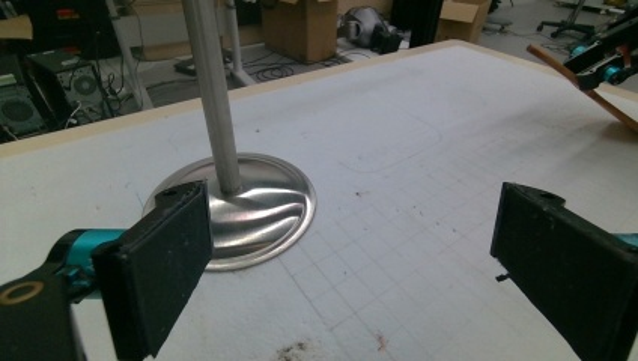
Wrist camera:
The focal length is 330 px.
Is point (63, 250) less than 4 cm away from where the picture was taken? No
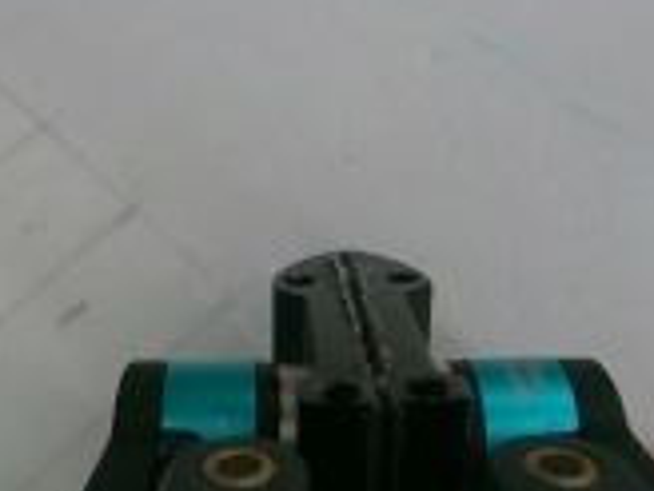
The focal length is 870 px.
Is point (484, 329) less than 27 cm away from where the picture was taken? Yes
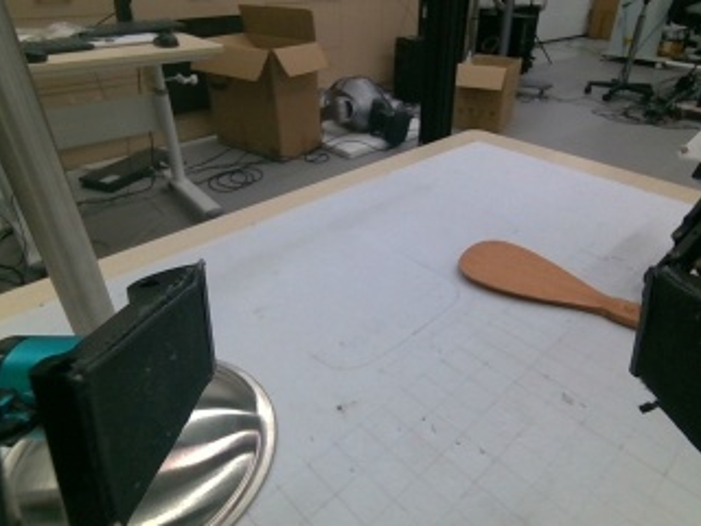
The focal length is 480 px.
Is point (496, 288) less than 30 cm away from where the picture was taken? No
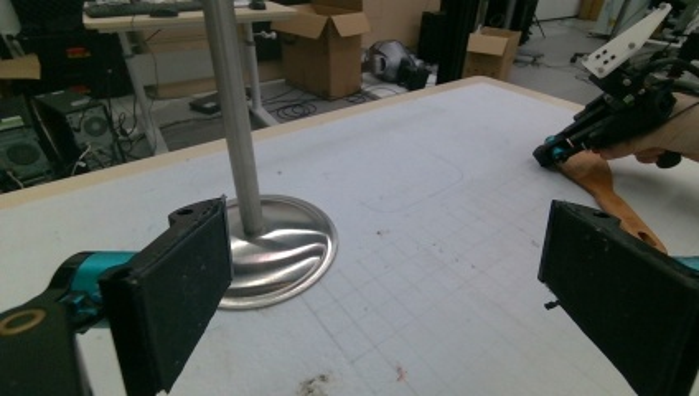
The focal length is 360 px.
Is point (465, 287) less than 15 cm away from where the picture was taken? No
